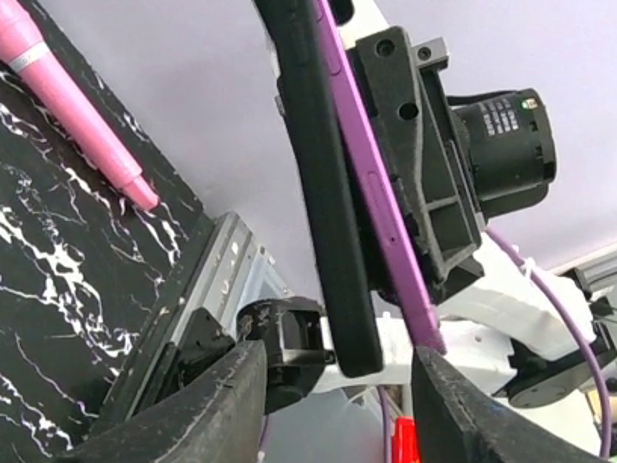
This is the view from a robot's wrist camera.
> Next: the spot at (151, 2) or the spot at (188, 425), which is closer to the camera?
The spot at (188, 425).
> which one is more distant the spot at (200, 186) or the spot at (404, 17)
The spot at (200, 186).
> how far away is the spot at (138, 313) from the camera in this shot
55.3 cm.
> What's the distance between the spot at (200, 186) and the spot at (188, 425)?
69.5 cm.
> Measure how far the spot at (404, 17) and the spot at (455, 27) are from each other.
5.4 cm.
